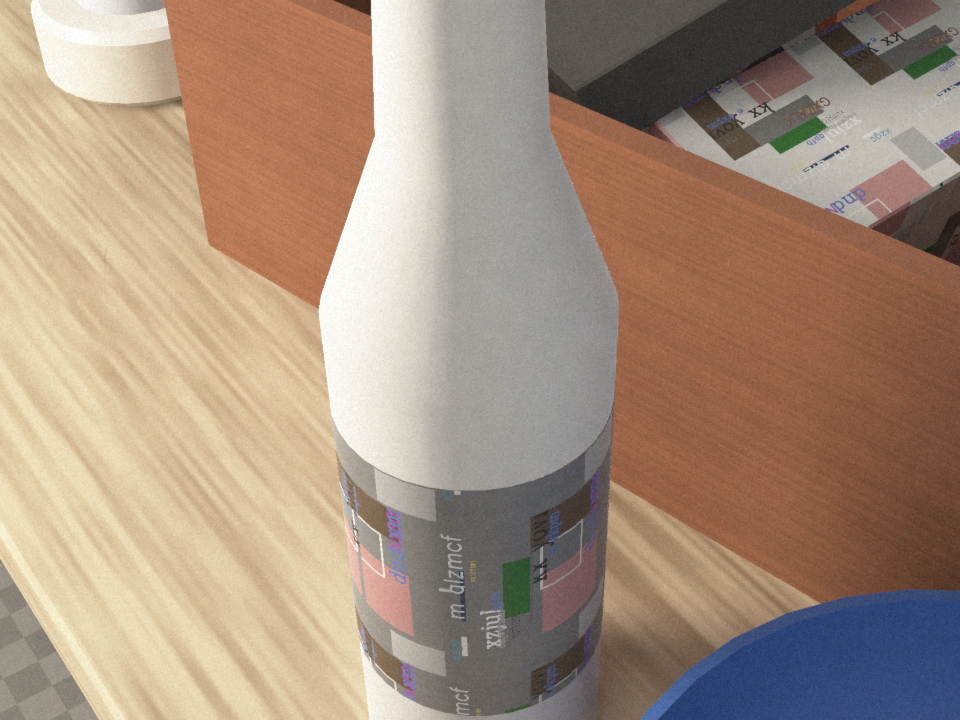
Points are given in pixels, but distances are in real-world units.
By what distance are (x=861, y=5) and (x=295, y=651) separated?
0.362m

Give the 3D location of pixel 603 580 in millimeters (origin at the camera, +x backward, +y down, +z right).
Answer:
(-333, 51, 29)

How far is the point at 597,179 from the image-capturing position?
1.223 feet

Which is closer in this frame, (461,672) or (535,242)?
(535,242)

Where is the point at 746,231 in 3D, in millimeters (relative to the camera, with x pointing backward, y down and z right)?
(-347, -31, 65)

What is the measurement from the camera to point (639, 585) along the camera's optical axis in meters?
0.408

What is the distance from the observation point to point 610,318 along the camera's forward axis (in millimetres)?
278

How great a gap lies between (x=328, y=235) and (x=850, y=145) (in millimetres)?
170

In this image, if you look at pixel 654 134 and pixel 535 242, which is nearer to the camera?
pixel 535 242

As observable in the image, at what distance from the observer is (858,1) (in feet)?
1.925

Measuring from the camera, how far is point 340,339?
0.895ft

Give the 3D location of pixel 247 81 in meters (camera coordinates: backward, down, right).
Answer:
(-0.460, -0.090, -0.075)

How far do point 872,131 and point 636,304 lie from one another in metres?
0.095

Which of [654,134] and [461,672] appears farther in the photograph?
[654,134]

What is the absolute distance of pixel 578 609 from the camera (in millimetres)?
319

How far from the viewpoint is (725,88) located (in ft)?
1.401

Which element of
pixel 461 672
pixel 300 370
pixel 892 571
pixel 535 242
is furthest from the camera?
pixel 300 370

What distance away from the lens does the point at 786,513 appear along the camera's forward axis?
1.283 ft

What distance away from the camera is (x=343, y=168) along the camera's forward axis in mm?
448

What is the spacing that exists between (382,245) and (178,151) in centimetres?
34.6

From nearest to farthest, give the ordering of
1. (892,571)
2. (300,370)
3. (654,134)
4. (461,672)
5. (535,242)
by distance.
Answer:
(535,242)
(461,672)
(892,571)
(654,134)
(300,370)

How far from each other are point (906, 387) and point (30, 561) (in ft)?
0.827

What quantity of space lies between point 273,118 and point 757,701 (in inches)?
9.57
